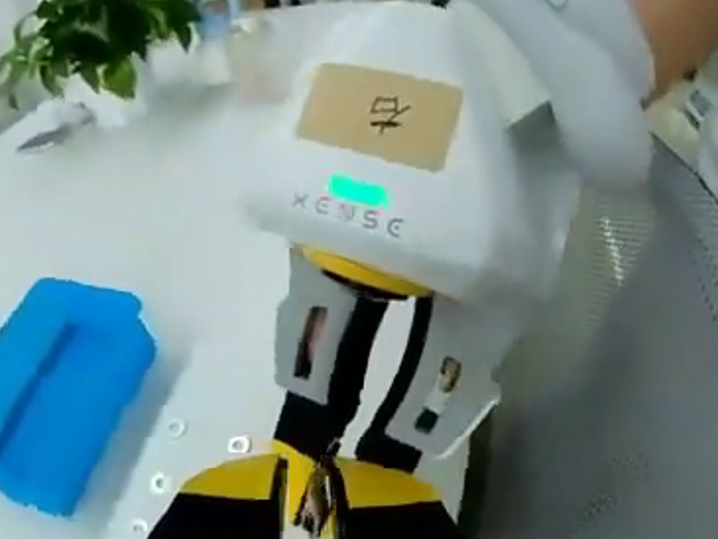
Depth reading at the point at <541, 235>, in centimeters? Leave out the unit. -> 7.4
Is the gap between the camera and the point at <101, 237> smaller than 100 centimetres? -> yes
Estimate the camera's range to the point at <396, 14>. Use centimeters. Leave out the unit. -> 6.3
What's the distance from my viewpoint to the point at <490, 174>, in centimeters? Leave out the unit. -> 5.9
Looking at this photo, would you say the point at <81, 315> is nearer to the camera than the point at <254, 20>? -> yes
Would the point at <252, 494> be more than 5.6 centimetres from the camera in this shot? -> yes
